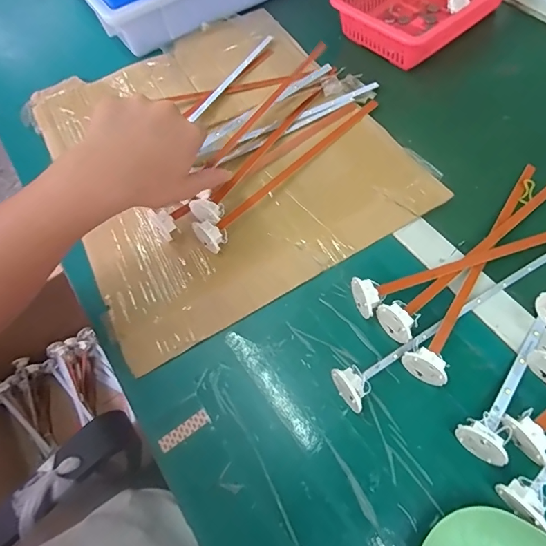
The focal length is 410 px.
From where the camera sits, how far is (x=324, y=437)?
14.19 inches

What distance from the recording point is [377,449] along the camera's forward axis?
0.35 m

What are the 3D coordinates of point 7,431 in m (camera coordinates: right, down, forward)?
(-0.722, 0.430, 1.242)

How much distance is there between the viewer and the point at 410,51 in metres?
0.53

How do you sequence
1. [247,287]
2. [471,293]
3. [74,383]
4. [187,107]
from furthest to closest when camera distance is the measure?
1. [74,383]
2. [187,107]
3. [247,287]
4. [471,293]

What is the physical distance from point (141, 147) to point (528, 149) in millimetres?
440

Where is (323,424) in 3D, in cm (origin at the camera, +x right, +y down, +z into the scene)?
(4.5, 12.9, 36.4)

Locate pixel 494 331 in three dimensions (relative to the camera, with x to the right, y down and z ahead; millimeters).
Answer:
(204, 54, 371)

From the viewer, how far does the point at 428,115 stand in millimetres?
514

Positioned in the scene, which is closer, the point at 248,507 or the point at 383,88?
the point at 248,507

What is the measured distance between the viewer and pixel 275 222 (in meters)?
0.46

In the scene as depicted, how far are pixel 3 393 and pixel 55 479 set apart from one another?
802 millimetres

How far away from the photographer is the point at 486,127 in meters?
0.50

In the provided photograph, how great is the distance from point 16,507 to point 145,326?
0.29m

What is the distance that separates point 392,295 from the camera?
384mm

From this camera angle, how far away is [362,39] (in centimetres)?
57.2

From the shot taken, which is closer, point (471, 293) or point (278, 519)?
point (278, 519)

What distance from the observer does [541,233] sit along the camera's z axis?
408 mm

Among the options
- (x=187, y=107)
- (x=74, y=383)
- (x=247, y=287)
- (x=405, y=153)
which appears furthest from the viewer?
(x=74, y=383)

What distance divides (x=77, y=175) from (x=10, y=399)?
111.9 centimetres

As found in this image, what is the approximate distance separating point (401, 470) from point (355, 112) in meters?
0.41

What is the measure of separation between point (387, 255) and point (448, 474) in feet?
0.66

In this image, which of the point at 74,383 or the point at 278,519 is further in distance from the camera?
the point at 74,383
